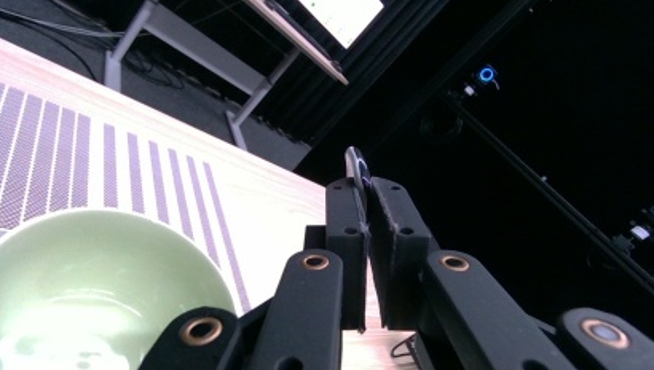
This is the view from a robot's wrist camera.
Question: Estimate the distance between the camera and the pale green bowl located at column 91, row 286. It may not be in the frame, in which case answer n/a.
Answer: 20.7 centimetres, roughly.

Question: The spot at column 302, row 230 vs the spot at column 157, row 267, which is nearer the lens?
Answer: The spot at column 157, row 267, I think.

Question: What's the range from the camera to the spot at column 270, row 271?
Answer: Roughly 37.9 centimetres.

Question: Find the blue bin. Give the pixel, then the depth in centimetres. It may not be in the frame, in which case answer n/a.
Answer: n/a

